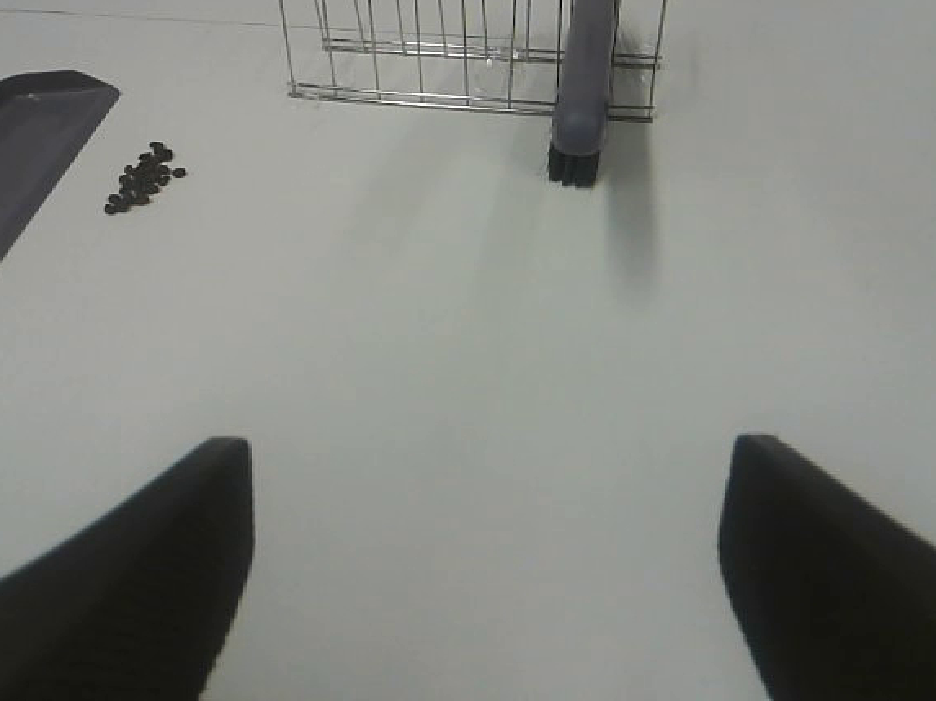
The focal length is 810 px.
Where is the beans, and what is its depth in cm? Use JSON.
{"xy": [146, 177], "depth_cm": 59.3}
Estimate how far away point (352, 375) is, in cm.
46.2
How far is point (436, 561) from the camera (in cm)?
38.4
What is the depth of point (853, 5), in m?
0.770
